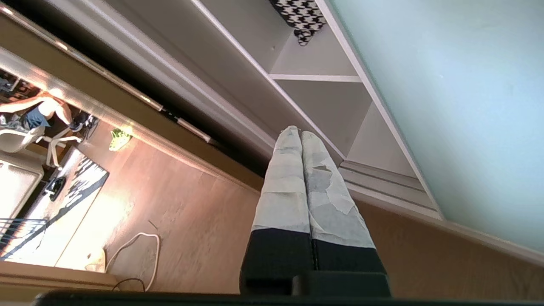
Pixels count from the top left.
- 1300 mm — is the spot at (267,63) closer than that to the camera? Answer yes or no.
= yes
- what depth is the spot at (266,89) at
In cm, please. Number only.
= 63
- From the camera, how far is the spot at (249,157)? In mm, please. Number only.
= 833
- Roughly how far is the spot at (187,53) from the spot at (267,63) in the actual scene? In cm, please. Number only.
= 17
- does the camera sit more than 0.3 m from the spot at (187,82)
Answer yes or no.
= yes
